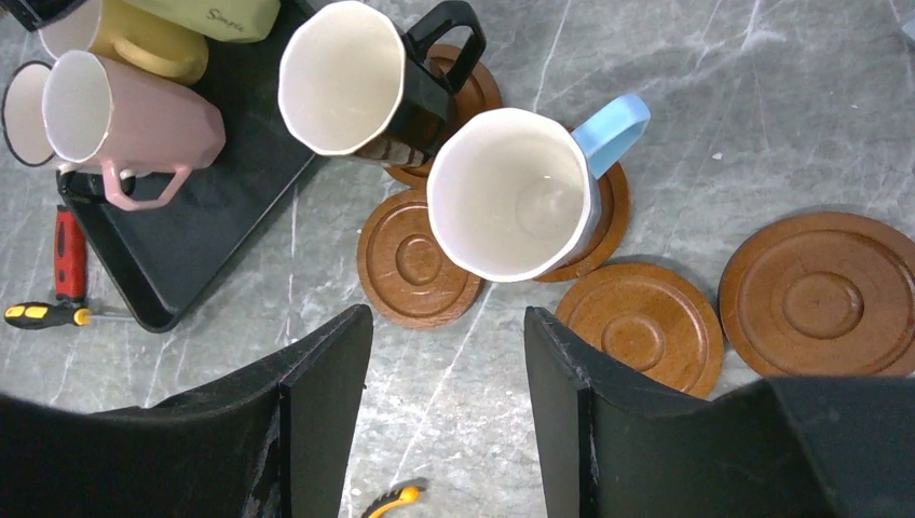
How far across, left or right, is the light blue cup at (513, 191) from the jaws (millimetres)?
36 mm to the right, roughly.
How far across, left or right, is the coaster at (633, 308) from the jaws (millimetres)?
118 mm to the right, roughly.
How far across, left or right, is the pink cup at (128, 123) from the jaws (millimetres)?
248 mm to the left, roughly.
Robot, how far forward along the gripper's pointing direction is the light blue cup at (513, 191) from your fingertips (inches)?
5.9 in ahead.
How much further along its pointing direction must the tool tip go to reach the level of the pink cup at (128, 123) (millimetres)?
Approximately 217 mm.
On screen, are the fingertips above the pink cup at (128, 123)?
No.
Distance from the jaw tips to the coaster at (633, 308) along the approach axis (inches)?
3.7 in in the pointing direction.
